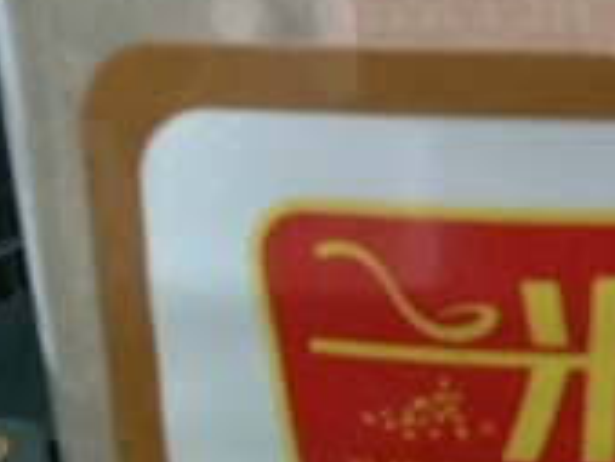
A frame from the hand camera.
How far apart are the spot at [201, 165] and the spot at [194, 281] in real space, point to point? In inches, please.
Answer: It's about 0.3 in.
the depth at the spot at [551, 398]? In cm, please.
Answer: About 4.9 cm.
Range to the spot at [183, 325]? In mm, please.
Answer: I'd estimate 56 mm.
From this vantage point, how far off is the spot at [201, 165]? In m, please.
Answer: 0.052 m from the camera.
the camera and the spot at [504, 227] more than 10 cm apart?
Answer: No.
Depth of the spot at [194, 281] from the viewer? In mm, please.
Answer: Approximately 55 mm.
